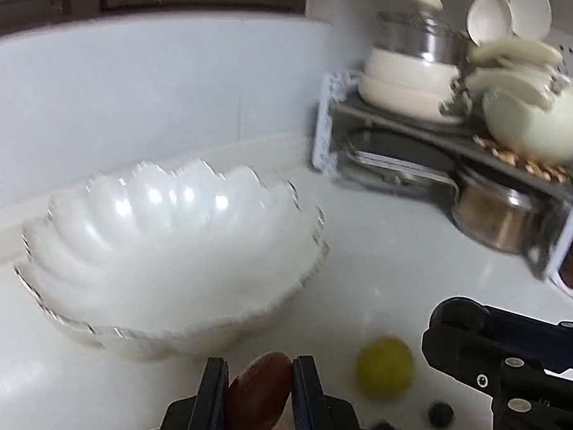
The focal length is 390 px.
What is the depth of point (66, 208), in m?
0.376
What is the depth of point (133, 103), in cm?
42.5
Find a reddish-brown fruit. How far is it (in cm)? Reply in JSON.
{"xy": [256, 396], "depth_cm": 10.7}
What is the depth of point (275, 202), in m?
0.415
